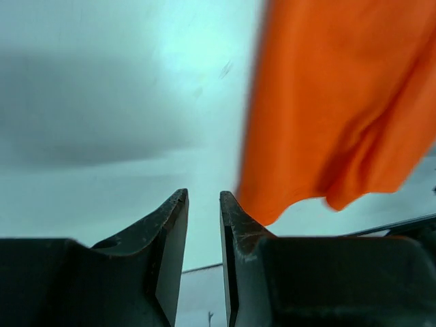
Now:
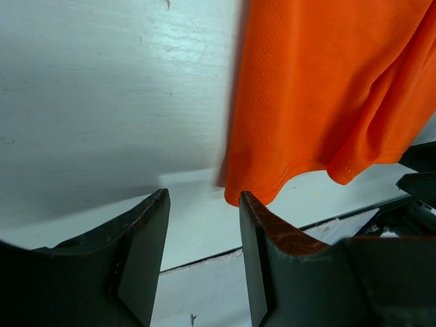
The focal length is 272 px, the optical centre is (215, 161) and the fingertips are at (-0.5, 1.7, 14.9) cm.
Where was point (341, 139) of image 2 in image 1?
[337, 173]
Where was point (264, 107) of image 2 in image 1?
[268, 151]
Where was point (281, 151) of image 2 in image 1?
[282, 183]
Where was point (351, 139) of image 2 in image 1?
[344, 175]
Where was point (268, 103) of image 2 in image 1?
[271, 148]
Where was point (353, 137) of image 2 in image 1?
[346, 173]
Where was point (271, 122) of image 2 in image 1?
[274, 161]
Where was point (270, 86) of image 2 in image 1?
[271, 135]
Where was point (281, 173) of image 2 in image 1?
[282, 200]
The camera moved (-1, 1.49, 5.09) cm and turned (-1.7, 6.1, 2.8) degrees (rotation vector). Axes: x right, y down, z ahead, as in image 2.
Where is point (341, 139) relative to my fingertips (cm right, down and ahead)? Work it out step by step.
Same point in image 1: (337, 173)
Lens distortion: small
Corrected for the turn = (337, 173) rotated by (1.7, -6.1, -2.8) degrees = (304, 160)
Parallax in x = 304 - 341 = -37 px
Pixels from centre = 304 - 215 = 89 px
Depth = (focal length * move right - pixels from centre * move ahead) / parallax = (272 * (-1) - 89 * 5.09) / (-37) = (-272 - 453.01) / (-37) = -725.01 / (-37) = 19.6 cm
Right of the camera = (x - centre x) * depth / focal length = (341 - 215) * 19.6 / 272 = 9.1 cm
Down from the camera = (y - centre y) * depth / focal length = (139 - 161) * 19.6 / 272 = -1.6 cm
Offset = (right, down, depth) - fingertips = (9.1, -1.6, 19.6) - (-0.5, 1.7, 14.9) = (9.6, -3.3, 4.7) cm
Would closing now pinch that exact spot? no
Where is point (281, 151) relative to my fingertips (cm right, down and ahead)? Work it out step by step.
Same point in image 1: (282, 183)
Lens distortion: small
Corrected for the turn = (282, 183) rotated by (1.7, -6.1, -2.8) degrees = (253, 172)
Parallax in x = 253 - 281 = -28 px
Pixels from centre = 253 - 215 = 38 px
Depth = (focal length * move right - pixels from centre * move ahead) / parallax = (272 * (-1) - 38 * 5.09) / (-28) = (-272 - 193.42) / (-28) = -465.42 / (-28) = 16.6 cm
Right of the camera = (x - centre x) * depth / focal length = (281 - 215) * 16.6 / 272 = 4.0 cm
Down from the camera = (y - centre y) * depth / focal length = (151 - 161) * 16.6 / 272 = -0.6 cm
Offset = (right, down, depth) - fingertips = (4.0, -0.6, 16.6) - (-0.5, 1.7, 14.9) = (4.5, -2.3, 1.7) cm
Would closing now pinch that exact spot? no
